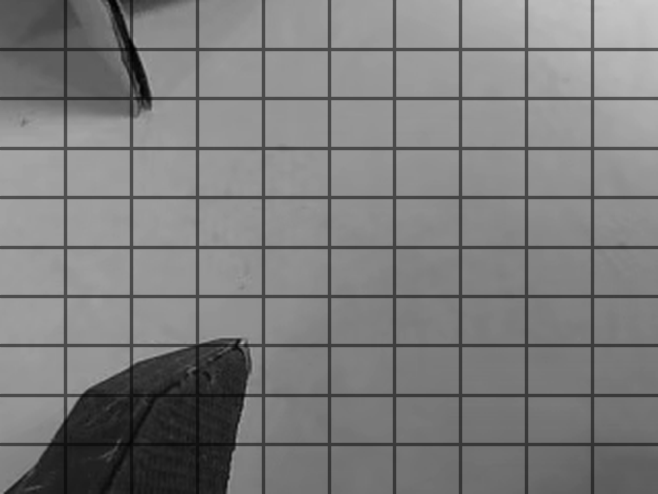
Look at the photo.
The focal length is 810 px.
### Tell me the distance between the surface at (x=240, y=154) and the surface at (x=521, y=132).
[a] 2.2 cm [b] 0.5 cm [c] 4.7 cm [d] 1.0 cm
[c]

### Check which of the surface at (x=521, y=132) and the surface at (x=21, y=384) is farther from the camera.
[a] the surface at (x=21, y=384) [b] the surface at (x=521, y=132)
[b]

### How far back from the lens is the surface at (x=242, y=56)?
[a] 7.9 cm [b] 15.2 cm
[b]

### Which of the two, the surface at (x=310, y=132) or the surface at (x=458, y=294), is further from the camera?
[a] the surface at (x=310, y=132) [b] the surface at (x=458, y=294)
[a]

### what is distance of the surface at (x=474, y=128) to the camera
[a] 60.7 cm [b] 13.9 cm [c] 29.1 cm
[b]

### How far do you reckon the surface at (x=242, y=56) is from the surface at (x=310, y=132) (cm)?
2.3 cm

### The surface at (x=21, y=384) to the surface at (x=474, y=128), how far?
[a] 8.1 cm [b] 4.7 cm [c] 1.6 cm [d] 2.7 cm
[a]

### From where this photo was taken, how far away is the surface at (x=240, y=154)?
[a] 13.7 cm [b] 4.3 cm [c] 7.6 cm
[a]

